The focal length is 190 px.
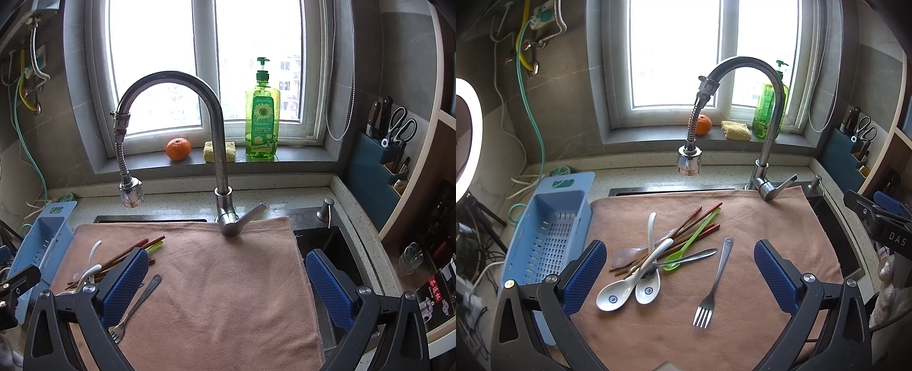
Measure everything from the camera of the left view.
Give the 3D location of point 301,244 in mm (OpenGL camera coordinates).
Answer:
(174, -136, -402)

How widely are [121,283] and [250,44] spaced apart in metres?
0.641

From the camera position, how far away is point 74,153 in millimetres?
465

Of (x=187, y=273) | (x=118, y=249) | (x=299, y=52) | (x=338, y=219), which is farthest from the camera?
(x=299, y=52)

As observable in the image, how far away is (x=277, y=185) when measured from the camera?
54.6 centimetres

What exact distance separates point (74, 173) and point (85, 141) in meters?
0.144

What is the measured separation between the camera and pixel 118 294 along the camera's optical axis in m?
0.070

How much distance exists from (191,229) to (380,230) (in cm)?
44.4

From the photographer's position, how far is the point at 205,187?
54.7cm

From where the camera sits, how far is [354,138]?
458 mm

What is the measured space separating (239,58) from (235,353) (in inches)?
27.66

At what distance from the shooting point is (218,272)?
0.299 meters

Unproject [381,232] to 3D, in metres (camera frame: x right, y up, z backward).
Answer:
(0.354, -0.102, -0.313)

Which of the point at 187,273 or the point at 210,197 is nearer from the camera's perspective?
the point at 187,273

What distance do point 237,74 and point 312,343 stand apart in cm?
68.2

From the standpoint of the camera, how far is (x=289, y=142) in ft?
1.971

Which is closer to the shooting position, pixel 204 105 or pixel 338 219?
pixel 338 219

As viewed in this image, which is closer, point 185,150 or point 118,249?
point 118,249

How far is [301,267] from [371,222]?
0.244 m

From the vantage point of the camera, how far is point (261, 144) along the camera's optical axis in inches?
19.71

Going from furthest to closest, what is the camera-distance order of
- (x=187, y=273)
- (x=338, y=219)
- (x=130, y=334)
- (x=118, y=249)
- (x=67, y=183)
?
1. (x=67, y=183)
2. (x=338, y=219)
3. (x=118, y=249)
4. (x=187, y=273)
5. (x=130, y=334)

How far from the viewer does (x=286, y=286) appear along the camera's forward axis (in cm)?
26.8

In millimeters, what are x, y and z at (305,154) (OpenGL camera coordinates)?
(244, 101, -554)
